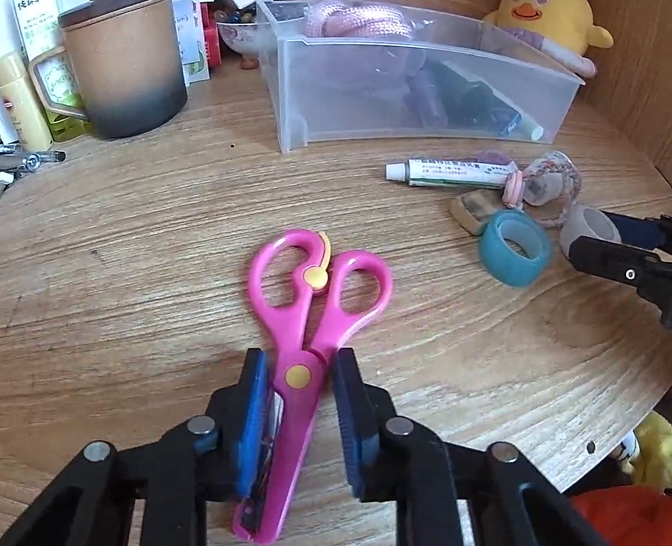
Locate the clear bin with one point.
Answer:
(416,77)

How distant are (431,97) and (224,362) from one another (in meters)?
0.20

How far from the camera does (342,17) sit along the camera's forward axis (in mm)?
156

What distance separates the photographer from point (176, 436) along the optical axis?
0.07 meters

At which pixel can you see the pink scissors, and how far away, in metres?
(308, 338), 0.136 metres

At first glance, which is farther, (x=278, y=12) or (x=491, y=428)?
(x=278, y=12)

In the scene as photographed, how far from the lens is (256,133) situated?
226 millimetres

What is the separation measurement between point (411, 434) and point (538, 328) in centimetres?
10.8

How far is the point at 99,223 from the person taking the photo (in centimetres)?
16.6

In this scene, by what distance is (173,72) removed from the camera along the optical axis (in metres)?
0.21

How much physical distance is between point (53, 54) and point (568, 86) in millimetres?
408

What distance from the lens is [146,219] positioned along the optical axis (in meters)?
0.17

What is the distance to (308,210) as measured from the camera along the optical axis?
18.1cm

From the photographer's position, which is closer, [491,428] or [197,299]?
[491,428]

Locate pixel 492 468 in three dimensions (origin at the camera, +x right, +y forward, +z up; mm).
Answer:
(36, 64, -43)

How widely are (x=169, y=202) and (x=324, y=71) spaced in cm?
11.6

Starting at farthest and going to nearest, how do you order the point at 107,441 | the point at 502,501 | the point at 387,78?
the point at 387,78 → the point at 107,441 → the point at 502,501

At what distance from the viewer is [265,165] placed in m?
0.20

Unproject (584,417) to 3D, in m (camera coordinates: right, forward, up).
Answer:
(0.116, 0.120, -0.065)

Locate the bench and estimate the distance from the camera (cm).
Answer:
(121, 258), 15.2 cm
